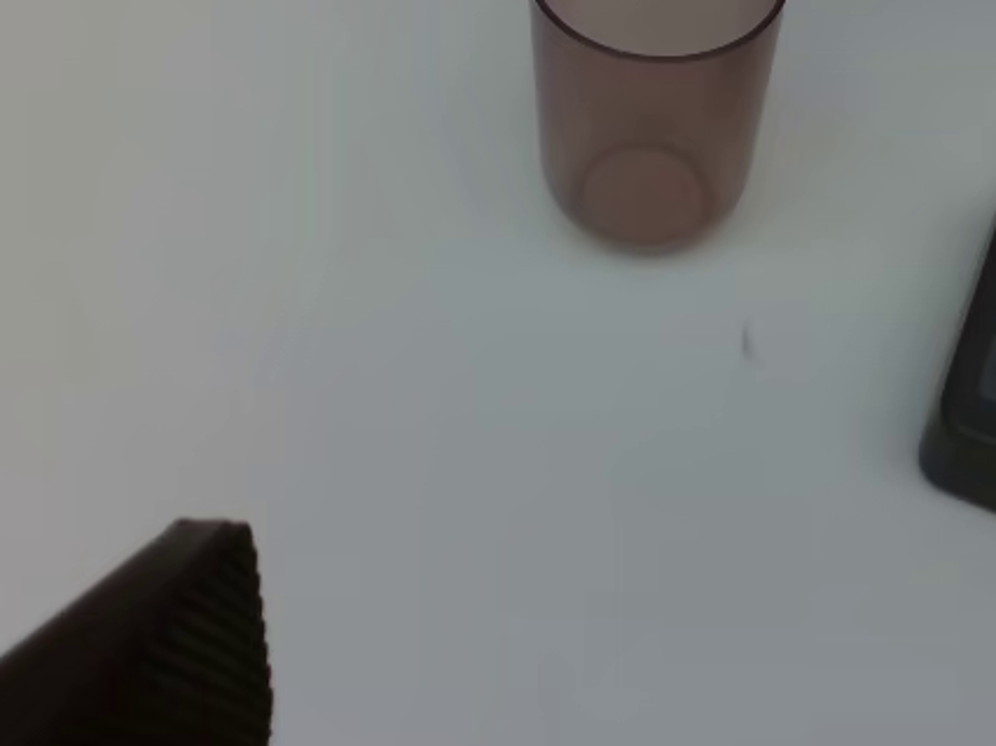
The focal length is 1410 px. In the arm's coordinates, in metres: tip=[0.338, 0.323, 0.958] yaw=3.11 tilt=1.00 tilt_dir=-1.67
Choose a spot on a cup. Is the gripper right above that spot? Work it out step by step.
Cup: pixel (655, 61)
Where the gripper would land: below the image
Offset right in the image ~ 0.009 m
Offset up in the image ~ 0.184 m
Image right, in the arm's axes = (cos(yaw), sin(yaw)) = (cos(3.11), sin(3.11)) = (-1.000, 0.032)
Image up, in the arm's axes = (-sin(yaw), cos(yaw)) = (-0.032, -1.000)
Move = offset right * image right + offset up * image up = 0.009 * (-1.000, 0.032) + 0.184 * (-0.032, -1.000) = (-0.015, -0.184) m
Goal = tip + move = (0.338, 0.323) + (-0.015, -0.184) = (0.323, 0.139) m
Distance to move = sqrt((-0.015)**2 + (-0.184)**2) = 0.185 m
Lined up (within 0.02 m)? 0.185 >= 0.02, so no
